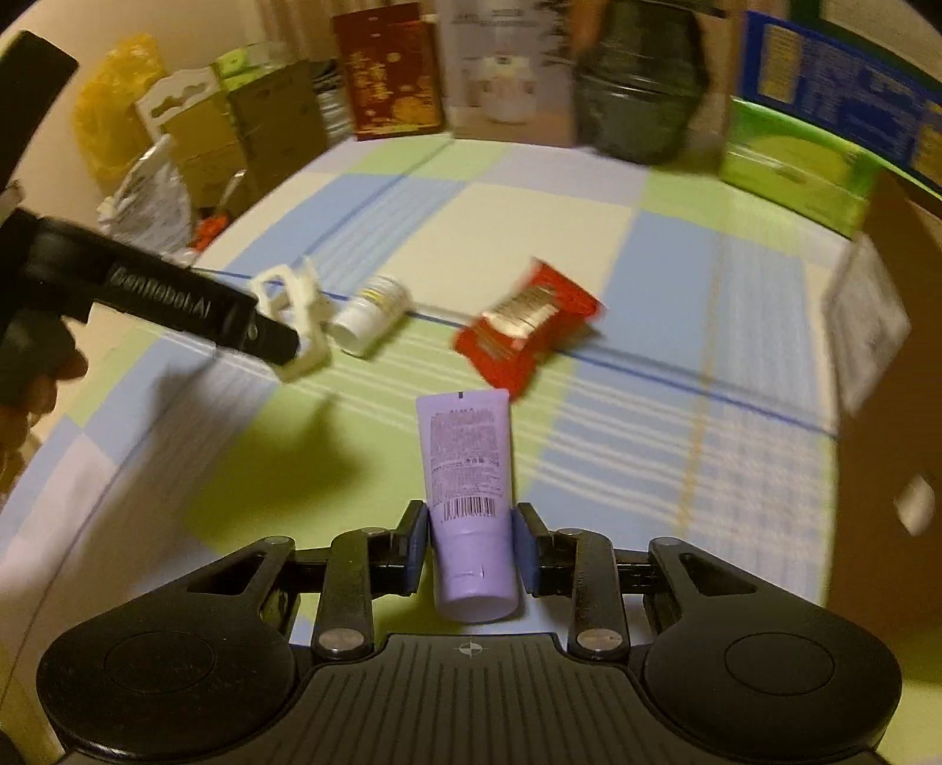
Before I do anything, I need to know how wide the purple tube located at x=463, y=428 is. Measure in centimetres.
Close to 2.5 cm.
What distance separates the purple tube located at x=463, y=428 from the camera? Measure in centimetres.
Estimated at 15.0 cm.
